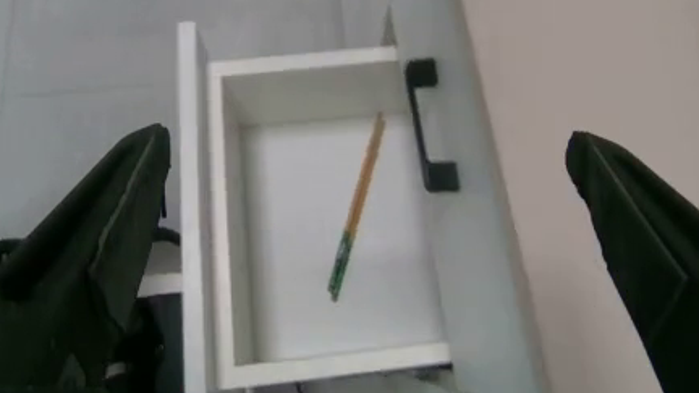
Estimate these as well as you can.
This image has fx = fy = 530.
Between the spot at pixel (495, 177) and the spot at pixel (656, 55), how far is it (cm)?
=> 11.4 cm
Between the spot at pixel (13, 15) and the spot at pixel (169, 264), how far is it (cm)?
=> 80.6 cm
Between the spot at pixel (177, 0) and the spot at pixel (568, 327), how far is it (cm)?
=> 114.8 cm
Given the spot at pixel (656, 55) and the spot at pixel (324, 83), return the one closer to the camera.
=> The spot at pixel (656, 55)
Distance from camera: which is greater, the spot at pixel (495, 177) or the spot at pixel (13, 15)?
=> The spot at pixel (13, 15)
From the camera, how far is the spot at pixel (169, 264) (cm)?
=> 79.7 cm
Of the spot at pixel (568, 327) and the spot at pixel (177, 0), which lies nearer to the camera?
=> The spot at pixel (568, 327)
